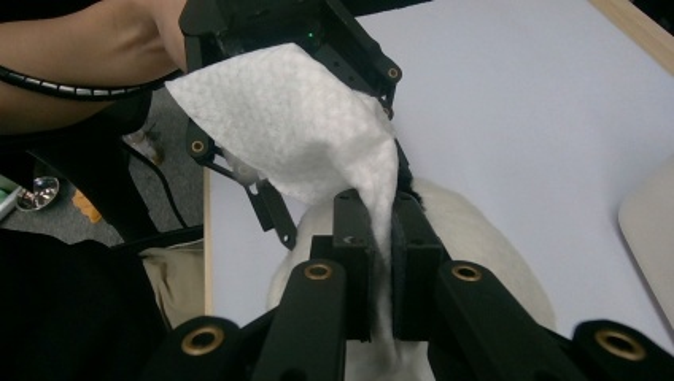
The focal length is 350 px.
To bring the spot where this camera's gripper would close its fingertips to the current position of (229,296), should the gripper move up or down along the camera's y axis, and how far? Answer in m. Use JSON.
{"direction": "down", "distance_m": 0.079}

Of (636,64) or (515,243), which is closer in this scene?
(515,243)

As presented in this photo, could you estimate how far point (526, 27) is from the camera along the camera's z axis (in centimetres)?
43.8

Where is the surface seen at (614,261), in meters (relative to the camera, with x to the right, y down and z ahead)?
(0.220, 0.056, 0.271)

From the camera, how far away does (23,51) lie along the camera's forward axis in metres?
0.244

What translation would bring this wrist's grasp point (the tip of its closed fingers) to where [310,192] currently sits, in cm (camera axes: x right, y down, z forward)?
(-1.8, -0.6, 1.6)

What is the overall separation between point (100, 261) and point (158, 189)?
878 millimetres

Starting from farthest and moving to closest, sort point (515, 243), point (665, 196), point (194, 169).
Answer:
point (194, 169) > point (515, 243) > point (665, 196)

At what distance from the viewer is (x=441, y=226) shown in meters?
0.121

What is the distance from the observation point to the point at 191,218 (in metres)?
1.107

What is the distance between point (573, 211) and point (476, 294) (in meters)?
0.295

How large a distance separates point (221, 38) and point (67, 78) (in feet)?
0.553

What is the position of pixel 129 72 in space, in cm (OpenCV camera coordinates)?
(-15.6, -8.9, 25.8)

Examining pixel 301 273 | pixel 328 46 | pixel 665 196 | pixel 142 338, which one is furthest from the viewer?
pixel 142 338

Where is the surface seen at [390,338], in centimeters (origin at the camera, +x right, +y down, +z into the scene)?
(1.3, 3.7, 8.6)

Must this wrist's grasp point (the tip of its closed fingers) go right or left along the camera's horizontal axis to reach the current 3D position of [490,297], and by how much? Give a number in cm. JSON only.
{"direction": "right", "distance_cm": 1.9}

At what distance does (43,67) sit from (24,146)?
16.5cm

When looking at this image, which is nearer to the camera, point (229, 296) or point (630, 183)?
point (229, 296)

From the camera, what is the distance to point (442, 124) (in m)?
0.361

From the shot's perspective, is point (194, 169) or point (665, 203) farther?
point (194, 169)

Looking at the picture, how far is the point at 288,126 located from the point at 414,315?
0.060 m

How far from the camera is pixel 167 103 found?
139.4 centimetres

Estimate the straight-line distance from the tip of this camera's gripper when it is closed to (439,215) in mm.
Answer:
33

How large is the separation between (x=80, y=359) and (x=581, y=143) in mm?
492

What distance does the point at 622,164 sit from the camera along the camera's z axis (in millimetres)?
319

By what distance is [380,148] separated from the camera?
0.319 feet

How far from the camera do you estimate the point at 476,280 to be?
2.62 inches
